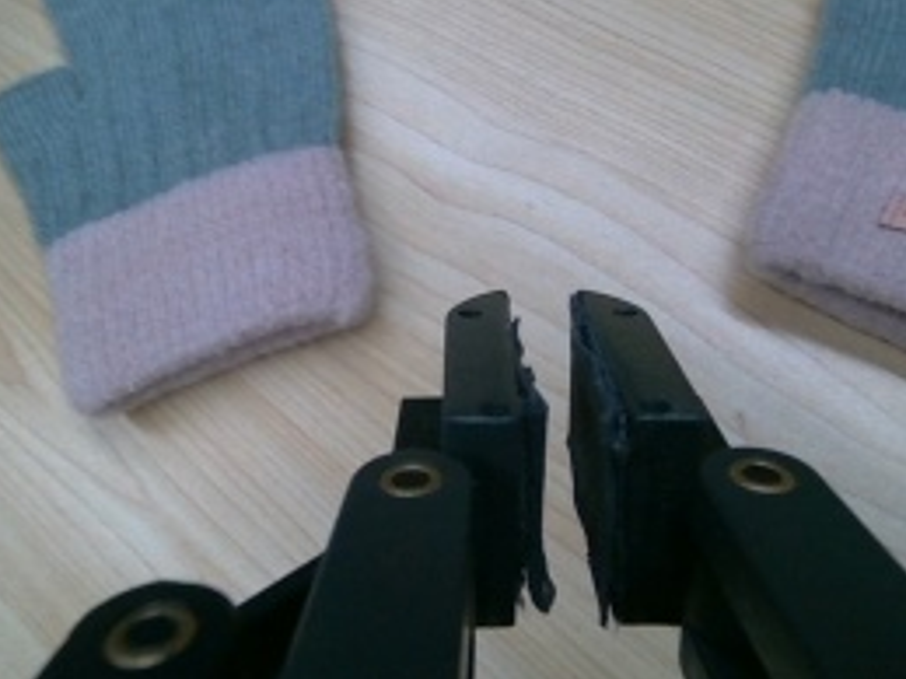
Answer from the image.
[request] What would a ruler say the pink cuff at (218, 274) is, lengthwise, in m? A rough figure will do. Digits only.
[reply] 0.08
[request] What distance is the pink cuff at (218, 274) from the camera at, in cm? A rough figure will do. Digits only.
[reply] 19
